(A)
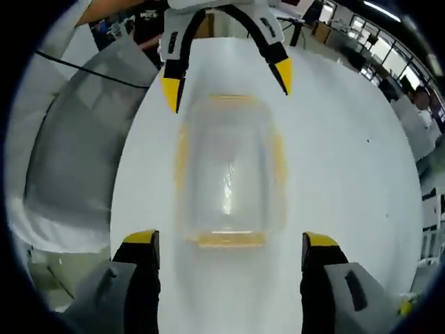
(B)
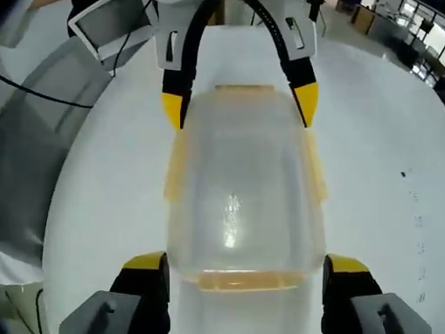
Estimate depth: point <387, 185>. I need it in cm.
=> 18.9cm.
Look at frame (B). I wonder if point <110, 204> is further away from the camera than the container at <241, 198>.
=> yes
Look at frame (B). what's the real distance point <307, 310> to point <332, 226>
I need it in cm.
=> The distance is about 10.1cm.
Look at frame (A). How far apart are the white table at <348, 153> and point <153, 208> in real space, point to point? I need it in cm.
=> My estimate is 39.0cm.
